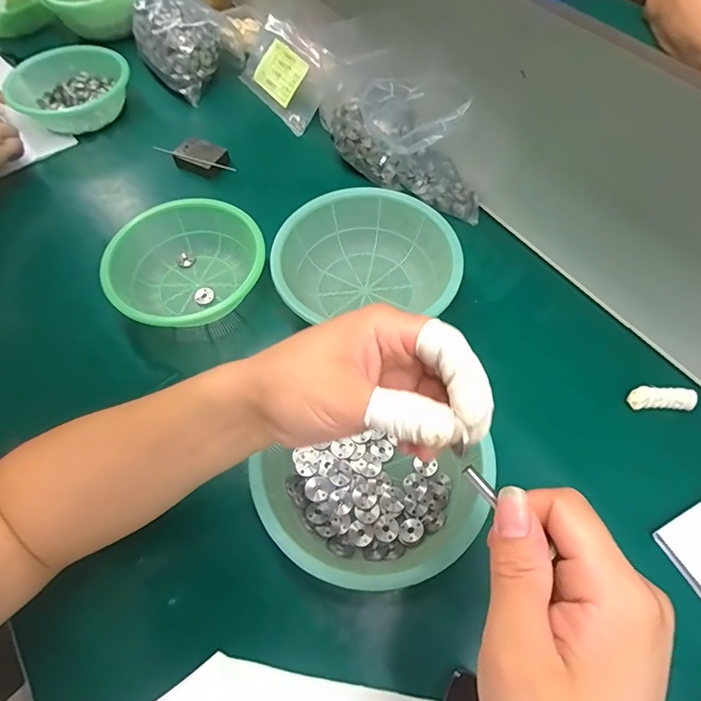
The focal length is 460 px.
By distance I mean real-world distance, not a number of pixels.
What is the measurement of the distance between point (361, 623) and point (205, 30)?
2.554 feet

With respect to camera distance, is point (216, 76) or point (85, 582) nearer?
point (85, 582)

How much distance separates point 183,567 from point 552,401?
367mm

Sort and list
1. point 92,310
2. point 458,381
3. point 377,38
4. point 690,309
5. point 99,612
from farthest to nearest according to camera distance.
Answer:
point 92,310, point 377,38, point 690,309, point 99,612, point 458,381

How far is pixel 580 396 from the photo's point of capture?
1.474ft

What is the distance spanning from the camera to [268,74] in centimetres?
68.2

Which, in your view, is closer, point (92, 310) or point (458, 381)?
point (458, 381)

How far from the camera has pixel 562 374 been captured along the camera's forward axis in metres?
0.462

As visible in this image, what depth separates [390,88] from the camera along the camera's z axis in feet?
1.619

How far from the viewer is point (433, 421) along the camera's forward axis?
20.8cm

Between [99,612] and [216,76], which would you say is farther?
[216,76]

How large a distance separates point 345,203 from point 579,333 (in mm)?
292

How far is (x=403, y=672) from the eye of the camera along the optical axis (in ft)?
1.100

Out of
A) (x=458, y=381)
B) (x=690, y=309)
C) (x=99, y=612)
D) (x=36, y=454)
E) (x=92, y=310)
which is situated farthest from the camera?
(x=92, y=310)

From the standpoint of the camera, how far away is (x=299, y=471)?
1.313ft

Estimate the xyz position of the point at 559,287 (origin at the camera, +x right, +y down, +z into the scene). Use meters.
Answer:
(0.240, -0.073, 0.525)

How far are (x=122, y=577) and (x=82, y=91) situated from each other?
2.259ft

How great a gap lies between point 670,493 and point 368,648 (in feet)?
0.941

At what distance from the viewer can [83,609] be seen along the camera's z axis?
348mm

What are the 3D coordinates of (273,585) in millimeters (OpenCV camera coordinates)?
(-62, 190, 369)

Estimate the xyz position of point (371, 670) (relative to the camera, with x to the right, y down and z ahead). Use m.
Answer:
(0.015, 0.237, 0.338)

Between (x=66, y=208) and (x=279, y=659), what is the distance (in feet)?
1.920

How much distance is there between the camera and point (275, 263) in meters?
0.458
